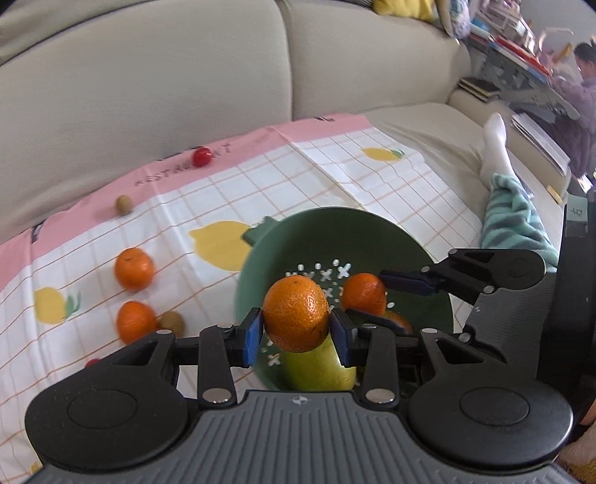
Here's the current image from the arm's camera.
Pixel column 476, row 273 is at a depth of 0.17 m.
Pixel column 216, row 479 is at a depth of 0.04 m.
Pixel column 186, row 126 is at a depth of 0.42 m.
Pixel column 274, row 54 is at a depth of 0.44 m.
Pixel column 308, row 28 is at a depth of 0.45 m.
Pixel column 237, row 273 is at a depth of 0.30 m.
